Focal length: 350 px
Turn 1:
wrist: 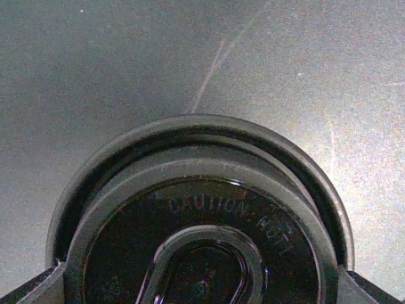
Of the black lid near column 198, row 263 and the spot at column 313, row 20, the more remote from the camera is the spot at column 313, row 20.
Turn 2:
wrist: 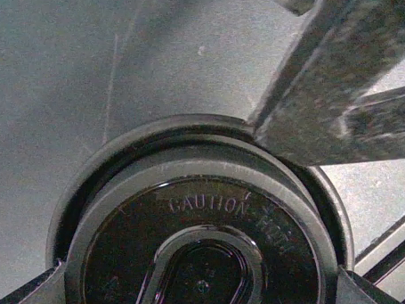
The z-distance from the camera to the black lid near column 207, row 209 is eighty-five millimetres.
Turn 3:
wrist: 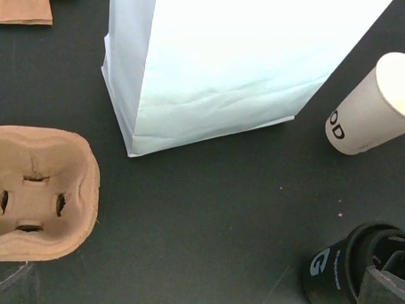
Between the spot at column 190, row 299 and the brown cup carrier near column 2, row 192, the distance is one hundred ninety-two millimetres.
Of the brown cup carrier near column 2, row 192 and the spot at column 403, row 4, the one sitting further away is the spot at column 403, row 4.
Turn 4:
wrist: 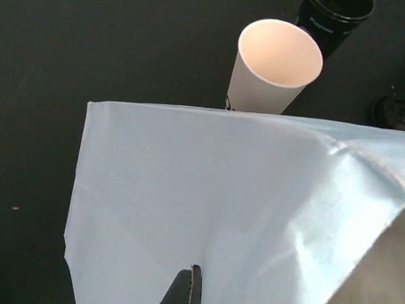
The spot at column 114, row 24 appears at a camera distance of four hundred seventy-three millimetres.
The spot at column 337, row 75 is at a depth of five hundred ten millimetres.
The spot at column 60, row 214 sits three hundred forty-six millimetres from the camera.
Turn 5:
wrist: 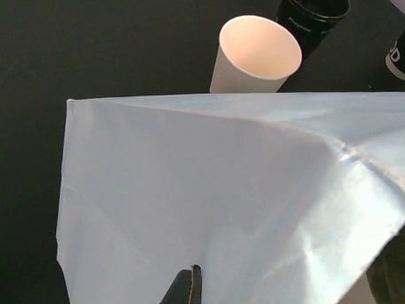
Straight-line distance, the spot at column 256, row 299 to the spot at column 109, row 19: four hundred ninety-three millimetres.
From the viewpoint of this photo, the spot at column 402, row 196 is fifty millimetres away.
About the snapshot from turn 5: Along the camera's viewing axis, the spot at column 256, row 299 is sixty millimetres out.
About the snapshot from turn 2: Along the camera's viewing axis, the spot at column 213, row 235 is eighty-five millimetres out.
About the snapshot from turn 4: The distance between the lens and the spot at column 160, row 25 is four hundred eighty-nine millimetres.
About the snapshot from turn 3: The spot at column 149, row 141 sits three hundred thirty-five millimetres from the camera.
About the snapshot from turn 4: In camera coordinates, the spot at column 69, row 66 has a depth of four hundred twenty-nine millimetres.
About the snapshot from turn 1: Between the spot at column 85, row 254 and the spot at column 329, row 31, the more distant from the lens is the spot at column 329, row 31.
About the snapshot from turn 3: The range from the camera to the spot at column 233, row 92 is three hundred millimetres.
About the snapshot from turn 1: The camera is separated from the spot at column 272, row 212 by eighty-six millimetres.
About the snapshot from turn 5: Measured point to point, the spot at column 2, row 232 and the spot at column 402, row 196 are three hundred fifty-one millimetres apart.
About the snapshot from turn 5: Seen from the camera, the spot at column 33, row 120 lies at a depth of three hundred eighty-four millimetres.
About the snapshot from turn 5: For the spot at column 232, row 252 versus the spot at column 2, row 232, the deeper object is the spot at column 2, row 232.
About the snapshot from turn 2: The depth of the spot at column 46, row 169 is one hundred ninety-one millimetres.
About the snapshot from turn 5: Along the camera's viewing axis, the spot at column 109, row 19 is four hundred eighty-six millimetres out.
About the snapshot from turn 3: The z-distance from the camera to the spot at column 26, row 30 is three hundred eighty-eight millimetres.
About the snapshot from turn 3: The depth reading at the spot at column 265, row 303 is three hundred thirty-nine millimetres.
